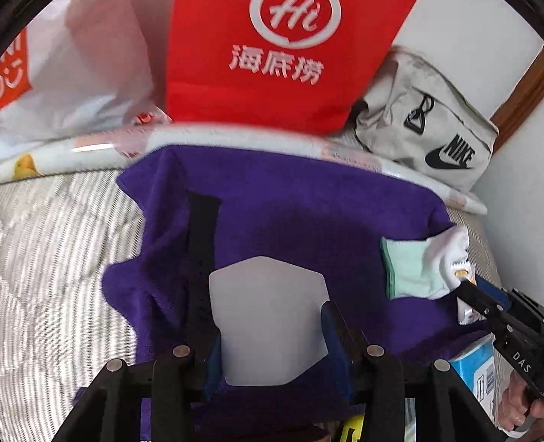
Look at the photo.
distant one of the point at (290,110), the point at (241,321): The point at (290,110).
greater camera distance (the point at (305,117), the point at (259,216)): The point at (305,117).
sensor-to-point at (310,397) distance: 11.6 cm.
the point at (90,302) depth value: 12.7 cm.
the point at (309,348) depth: 11.0 cm.
